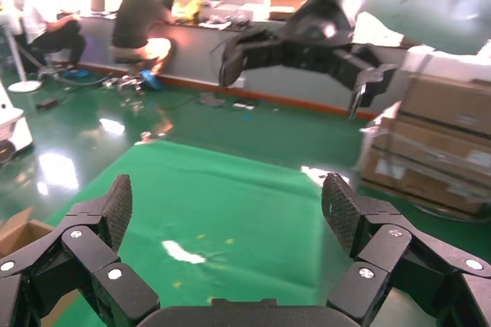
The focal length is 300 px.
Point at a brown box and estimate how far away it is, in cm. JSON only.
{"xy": [448, 105], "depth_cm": 147.1}
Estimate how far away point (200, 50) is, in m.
3.143
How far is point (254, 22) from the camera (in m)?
2.876
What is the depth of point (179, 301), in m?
0.521
